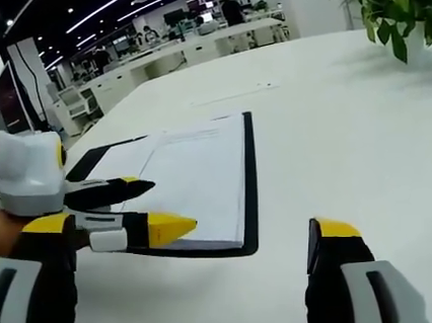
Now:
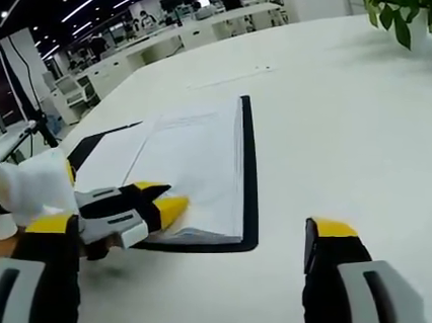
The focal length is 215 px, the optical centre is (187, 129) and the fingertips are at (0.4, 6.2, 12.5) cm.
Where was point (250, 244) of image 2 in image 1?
[251, 249]
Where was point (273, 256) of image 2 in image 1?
[272, 259]
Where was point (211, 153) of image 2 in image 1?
[214, 166]
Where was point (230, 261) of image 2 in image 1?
[232, 265]
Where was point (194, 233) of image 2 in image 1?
[197, 239]
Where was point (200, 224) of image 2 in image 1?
[202, 232]
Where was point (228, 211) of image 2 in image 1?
[230, 219]
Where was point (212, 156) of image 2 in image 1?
[215, 169]
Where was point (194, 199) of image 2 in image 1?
[197, 209]
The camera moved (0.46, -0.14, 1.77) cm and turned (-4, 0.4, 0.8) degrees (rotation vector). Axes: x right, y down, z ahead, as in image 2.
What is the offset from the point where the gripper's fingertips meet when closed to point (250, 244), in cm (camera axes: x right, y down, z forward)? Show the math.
Match in image 1: (251, 249)
Lens distortion: too large to triangulate
Depth by eye ≈ 17.8 cm
Right of the camera ≈ 6.0 cm
Down from the camera ≈ 11.1 cm
Offset = (right, down, depth) - fingertips = (6.0, 11.1, 17.8) - (0.4, 6.2, 12.5) = (5.6, 4.9, 5.3) cm
Would the fingertips close on that exact spot? no
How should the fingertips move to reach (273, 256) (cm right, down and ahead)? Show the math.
Match in image 1: (272, 259)
Lens distortion: too large to triangulate
Depth by eye ≈ 15.9 cm
Right of the camera ≈ 7.8 cm
Down from the camera ≈ 11.7 cm
Offset = (right, down, depth) - fingertips = (7.8, 11.7, 15.9) - (0.4, 6.2, 12.5) = (7.4, 5.5, 3.4) cm
Would the fingertips close on that exact spot? no
